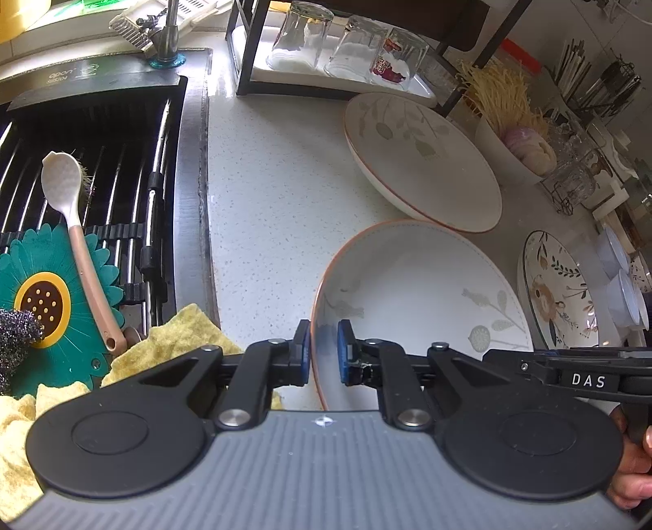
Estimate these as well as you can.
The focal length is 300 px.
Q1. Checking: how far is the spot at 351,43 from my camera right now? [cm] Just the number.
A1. 31.6

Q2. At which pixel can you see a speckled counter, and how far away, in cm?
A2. 269,196, 22.4 centimetres

